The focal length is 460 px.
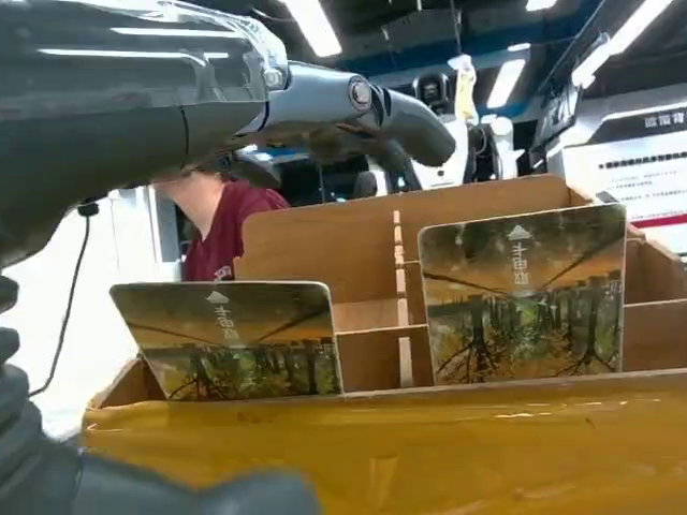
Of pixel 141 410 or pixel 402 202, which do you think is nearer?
pixel 141 410

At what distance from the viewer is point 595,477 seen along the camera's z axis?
0.299 feet

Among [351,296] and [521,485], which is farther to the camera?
[351,296]

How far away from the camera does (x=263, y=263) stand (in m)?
0.258

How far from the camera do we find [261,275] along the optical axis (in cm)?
25.9

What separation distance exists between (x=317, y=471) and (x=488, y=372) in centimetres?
4.6

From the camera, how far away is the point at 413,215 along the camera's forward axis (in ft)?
0.789

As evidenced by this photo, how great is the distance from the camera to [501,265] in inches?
3.98

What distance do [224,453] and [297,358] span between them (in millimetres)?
30

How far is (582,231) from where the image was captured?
96 mm

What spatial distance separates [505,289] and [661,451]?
42mm

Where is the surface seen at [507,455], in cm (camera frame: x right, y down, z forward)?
(3.3, 4.0, 9.4)

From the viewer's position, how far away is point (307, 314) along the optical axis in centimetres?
9.3

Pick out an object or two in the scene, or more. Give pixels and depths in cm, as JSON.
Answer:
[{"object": "upright card", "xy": [234, 341], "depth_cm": 9.9}]

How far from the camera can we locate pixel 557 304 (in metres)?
0.102

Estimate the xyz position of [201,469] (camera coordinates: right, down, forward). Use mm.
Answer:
(-34, 50, 107)

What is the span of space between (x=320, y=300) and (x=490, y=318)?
0.041 meters
